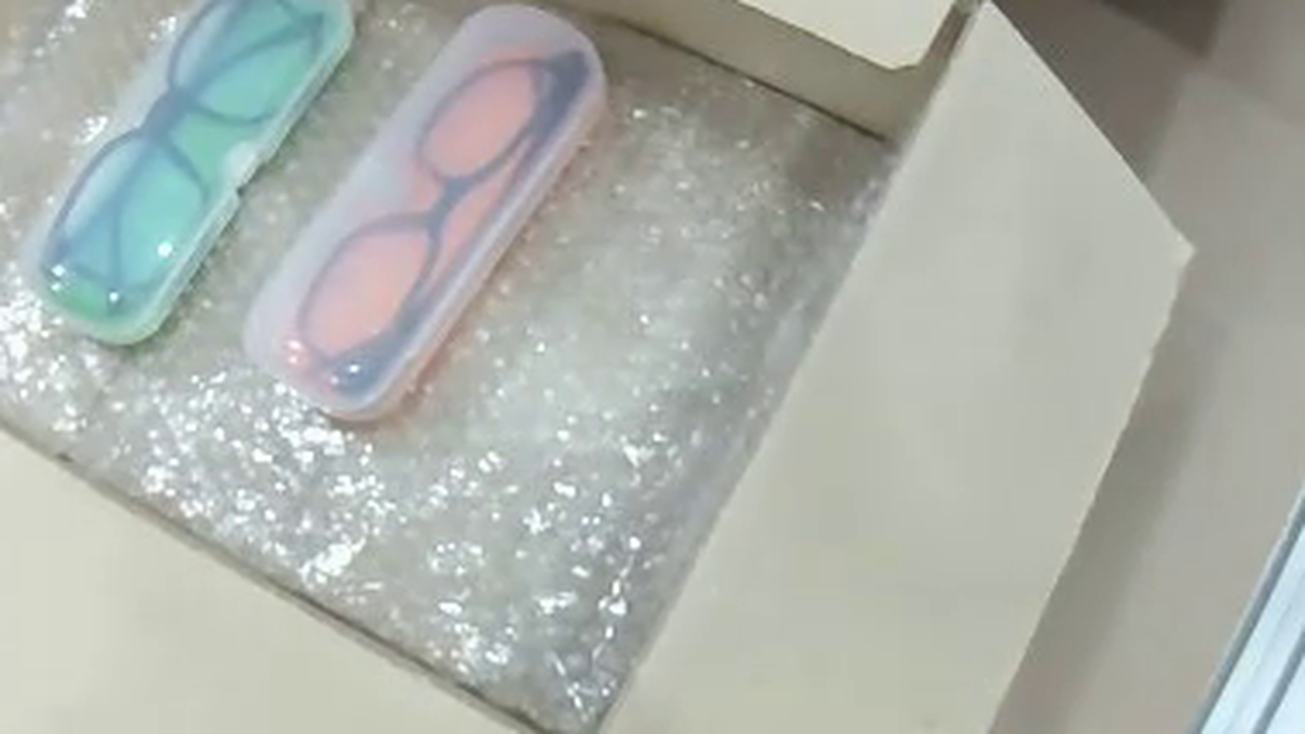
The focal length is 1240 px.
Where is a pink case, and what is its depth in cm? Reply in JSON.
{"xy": [439, 208], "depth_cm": 41.8}
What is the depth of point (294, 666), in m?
0.31
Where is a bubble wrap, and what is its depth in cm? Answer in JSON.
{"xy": [562, 470], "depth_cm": 42.5}
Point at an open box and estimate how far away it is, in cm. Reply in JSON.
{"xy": [80, 659], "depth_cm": 32.9}
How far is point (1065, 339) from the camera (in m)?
0.34
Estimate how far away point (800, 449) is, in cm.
30.2
